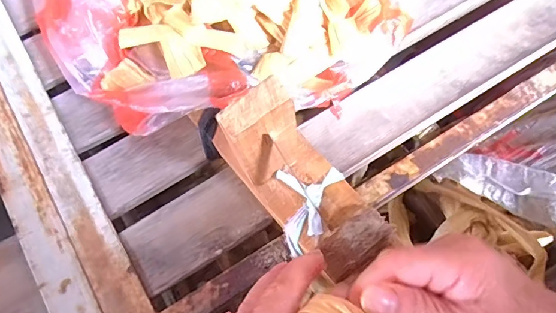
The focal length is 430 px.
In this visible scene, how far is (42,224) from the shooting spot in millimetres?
344

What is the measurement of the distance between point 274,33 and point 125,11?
0.140 metres

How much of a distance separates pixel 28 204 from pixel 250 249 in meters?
0.250

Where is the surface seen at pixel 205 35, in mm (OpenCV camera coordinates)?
(-63, -105, 374)

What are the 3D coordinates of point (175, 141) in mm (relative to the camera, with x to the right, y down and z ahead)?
(-89, -13, 375)

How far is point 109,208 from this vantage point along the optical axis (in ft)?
1.147

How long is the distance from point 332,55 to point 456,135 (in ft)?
0.422

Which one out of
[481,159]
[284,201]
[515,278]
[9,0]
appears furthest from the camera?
[481,159]

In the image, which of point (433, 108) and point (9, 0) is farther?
point (9, 0)

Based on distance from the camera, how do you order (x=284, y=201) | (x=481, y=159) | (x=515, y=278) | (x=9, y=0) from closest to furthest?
1. (x=515, y=278)
2. (x=284, y=201)
3. (x=9, y=0)
4. (x=481, y=159)

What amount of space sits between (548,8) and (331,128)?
0.249 meters

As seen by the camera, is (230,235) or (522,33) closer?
(230,235)

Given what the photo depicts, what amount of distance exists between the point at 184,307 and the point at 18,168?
0.187m

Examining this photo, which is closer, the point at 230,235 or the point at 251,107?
the point at 251,107

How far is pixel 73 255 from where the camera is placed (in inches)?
13.15

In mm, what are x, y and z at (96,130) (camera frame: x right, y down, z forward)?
(-160, -23, 378)

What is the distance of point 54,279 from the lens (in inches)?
12.85

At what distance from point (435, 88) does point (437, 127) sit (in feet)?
0.117

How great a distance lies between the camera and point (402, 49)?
0.395m

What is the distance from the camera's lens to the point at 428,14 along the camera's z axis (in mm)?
406

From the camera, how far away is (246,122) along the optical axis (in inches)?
9.47

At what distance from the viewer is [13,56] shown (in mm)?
406

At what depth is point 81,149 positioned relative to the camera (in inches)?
14.53
